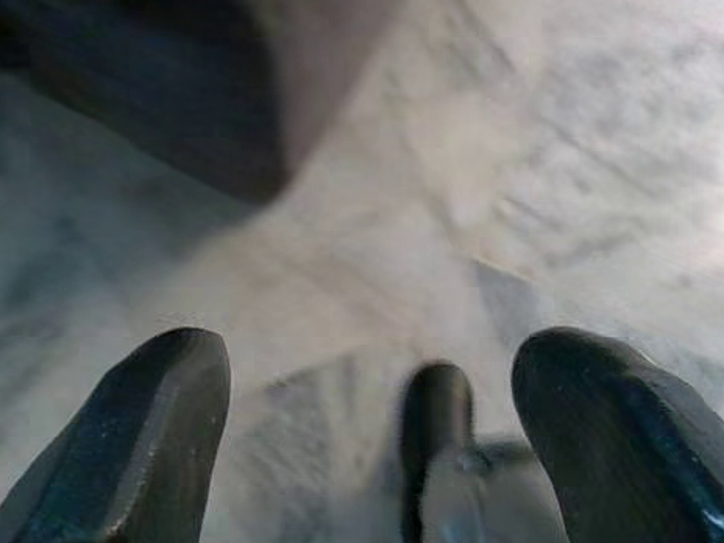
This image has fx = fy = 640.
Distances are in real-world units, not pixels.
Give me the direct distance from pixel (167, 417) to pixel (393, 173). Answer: 61.4 cm
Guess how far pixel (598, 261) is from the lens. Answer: 65.7 cm
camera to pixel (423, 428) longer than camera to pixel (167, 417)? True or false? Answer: true
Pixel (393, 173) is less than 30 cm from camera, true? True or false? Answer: false
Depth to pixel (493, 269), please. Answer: 65.4 cm
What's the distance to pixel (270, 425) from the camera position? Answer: 62.8 cm
